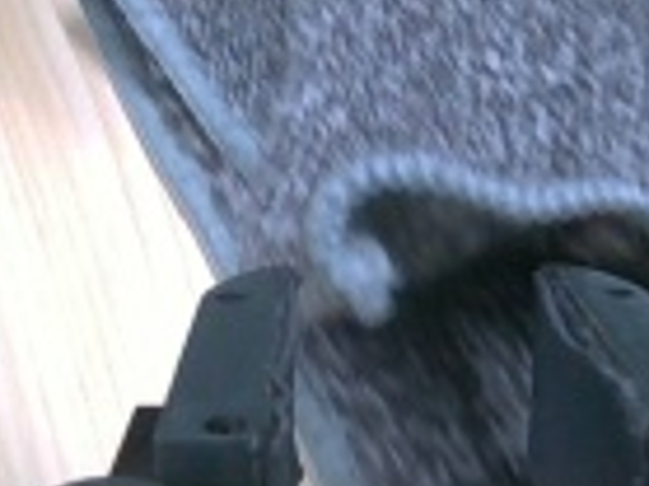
<question>The spot at pixel (492, 273) is how far from the camera?
A) 120 millimeters B) 57 millimeters C) 83 millimeters</question>
<answer>A</answer>
<question>From the spot at pixel (441, 376), how far is the spot at pixel (553, 81)?
A) 63 millimeters B) 34 millimeters</question>
<answer>A</answer>
<question>Estimate the distance from the camera to the spot at pixel (441, 376).
A) 114 millimeters B) 73 millimeters</question>
<answer>A</answer>
<question>Could you work out the distance between the spot at pixel (525, 170) and the spot at pixel (343, 105)?
A) 14 millimeters B) 29 millimeters</question>
<answer>B</answer>
<question>I want to know how far the spot at pixel (497, 128) is from the camera.
A) 300 millimeters B) 152 millimeters</question>
<answer>B</answer>
<question>Estimate the real-world distance between the spot at pixel (492, 273) and the spot at pixel (156, 175).
A) 72 millimeters B) 47 millimeters C) 20 millimeters D) 30 millimeters</question>
<answer>A</answer>
<question>Does the spot at pixel (553, 81) fall at a range of less than 100 millimeters from the camera?
A) Yes B) No</question>
<answer>B</answer>
<question>What is the distance between the camera and the spot at pixel (156, 175)?
A) 171 millimeters B) 74 millimeters C) 113 millimeters</question>
<answer>A</answer>
